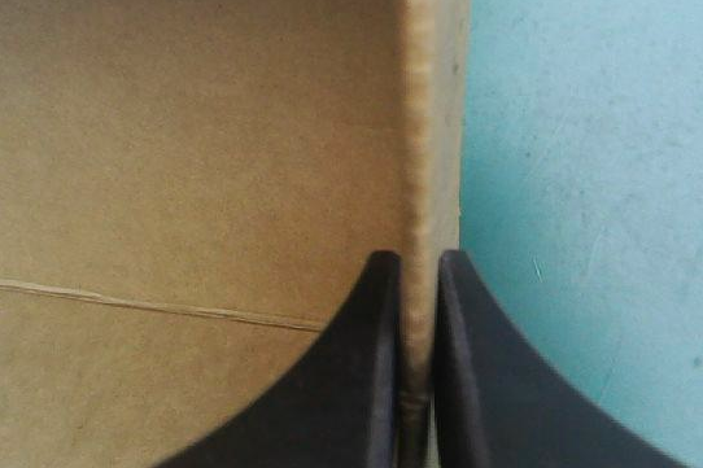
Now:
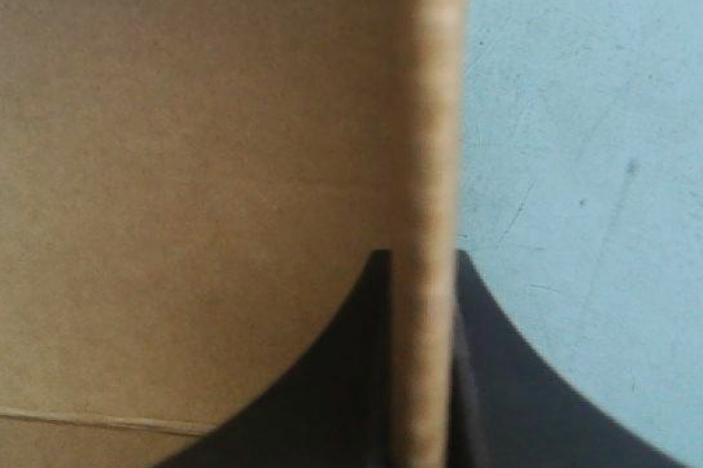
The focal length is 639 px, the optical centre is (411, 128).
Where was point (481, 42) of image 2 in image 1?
[530, 153]
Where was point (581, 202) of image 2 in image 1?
[696, 362]
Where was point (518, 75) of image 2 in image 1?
[583, 191]
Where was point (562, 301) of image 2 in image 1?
out of view
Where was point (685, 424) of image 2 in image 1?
out of view
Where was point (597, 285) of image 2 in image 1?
out of view
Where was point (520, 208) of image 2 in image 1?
[610, 375]
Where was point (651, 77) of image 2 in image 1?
out of view
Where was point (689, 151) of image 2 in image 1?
out of view
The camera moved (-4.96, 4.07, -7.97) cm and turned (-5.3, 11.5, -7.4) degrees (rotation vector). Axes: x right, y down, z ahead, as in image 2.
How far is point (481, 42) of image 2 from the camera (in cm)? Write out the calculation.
Match in image 1: (530, 153)
Lens distortion: small
Without the rotation = (530, 153) rotated by (5.3, -11.5, 7.4) degrees = (400, 101)
Disparity in x = 400 - 481 = -81 px
Pixels from centre = 400 - 411 = -11 px
Depth = (focal length * move right - pixels from centre * move ahead) / disparity = (639 * (-4.96) - (-11) * (-7.97)) / (-81) = (-3169.44 - 87.67) / (-81) = -3257.11 / (-81) = 40.2 cm
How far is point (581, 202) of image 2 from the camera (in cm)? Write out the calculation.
Match in image 1: (696, 362)
Lens distortion: small
Without the rotation = (696, 362) rotated by (5.3, -11.5, 7.4) degrees = (522, 309)
Disparity in y = 309 - 202 = 107 px
Pixels from centre = 309 - 128 = 181 px
Depth = (focal length * move down - pixels from centre * move ahead) / disparity = (639 * 4.07 - 181 * (-7.97)) / 107 = (2600.73 - (-1442.57)) / 107 = 4043.3 / 107 = 37.8 cm
